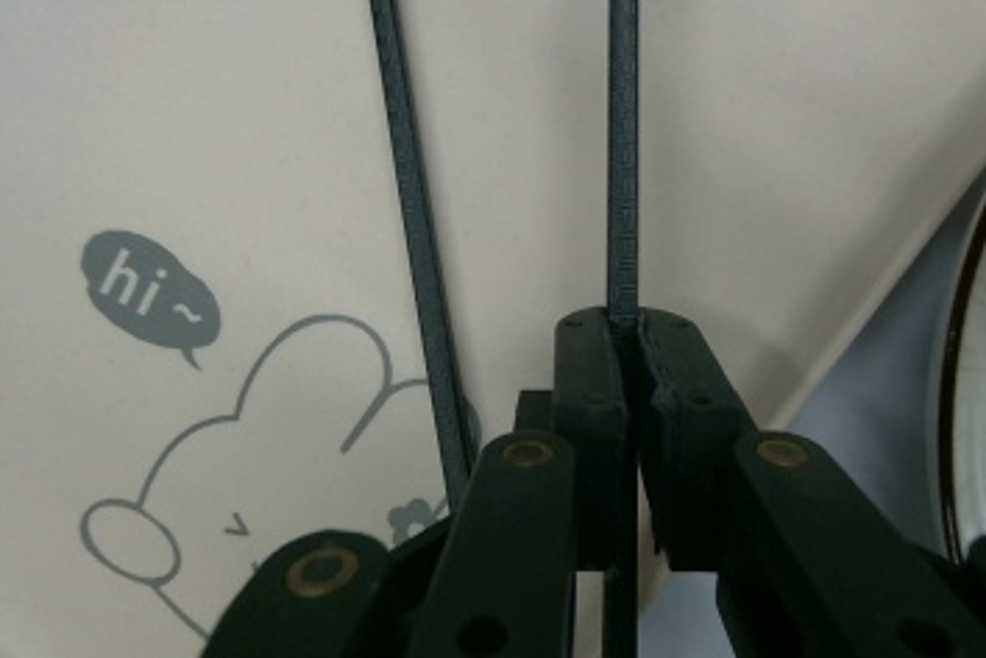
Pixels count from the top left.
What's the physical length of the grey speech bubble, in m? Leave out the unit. 0.034
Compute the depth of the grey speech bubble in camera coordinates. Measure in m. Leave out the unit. 0.123
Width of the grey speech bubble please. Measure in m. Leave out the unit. 0.018
